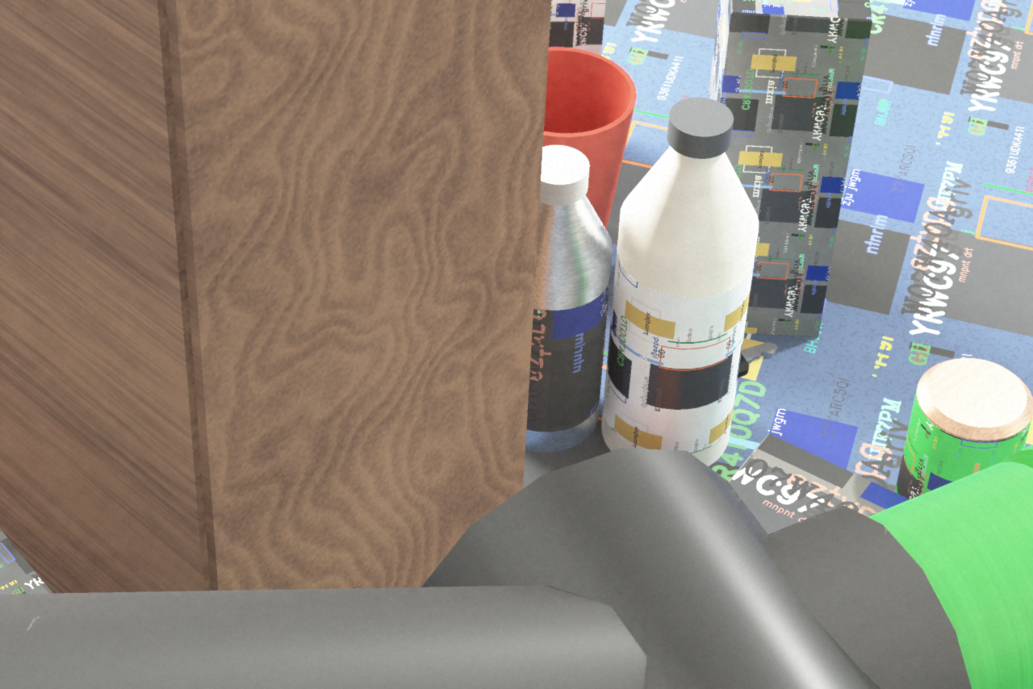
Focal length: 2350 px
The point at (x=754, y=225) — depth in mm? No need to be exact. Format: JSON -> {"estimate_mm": 1126}
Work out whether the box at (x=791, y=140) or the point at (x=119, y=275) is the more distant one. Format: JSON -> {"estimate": "box at (x=791, y=140)"}
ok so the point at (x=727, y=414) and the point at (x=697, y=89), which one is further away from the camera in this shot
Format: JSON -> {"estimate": "point at (x=697, y=89)"}
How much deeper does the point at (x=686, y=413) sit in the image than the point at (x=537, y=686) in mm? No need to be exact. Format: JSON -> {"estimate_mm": 606}
